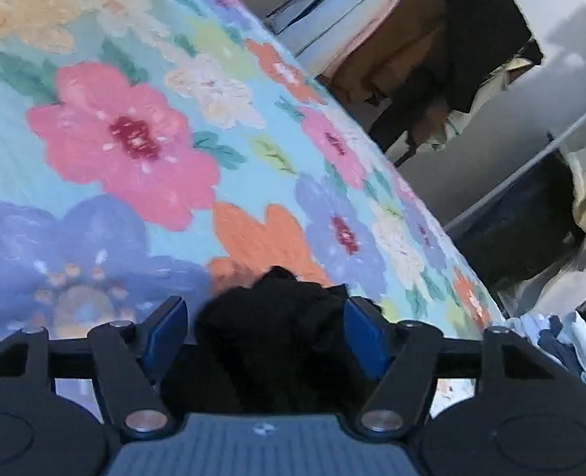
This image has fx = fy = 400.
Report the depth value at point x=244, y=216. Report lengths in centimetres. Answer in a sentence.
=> The camera is separated from point x=244, y=216 by 31.7 cm.
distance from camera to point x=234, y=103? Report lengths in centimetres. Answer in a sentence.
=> Point x=234, y=103 lies at roughly 43.0 cm from the camera.
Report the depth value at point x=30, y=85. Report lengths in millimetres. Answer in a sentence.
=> Point x=30, y=85 has a depth from the camera of 210 mm.
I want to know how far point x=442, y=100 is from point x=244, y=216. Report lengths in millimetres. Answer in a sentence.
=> The estimated distance from point x=244, y=216 to point x=442, y=100 is 895 mm.
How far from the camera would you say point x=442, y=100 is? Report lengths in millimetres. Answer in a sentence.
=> The depth of point x=442, y=100 is 1004 mm.
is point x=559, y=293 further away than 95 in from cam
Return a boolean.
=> false
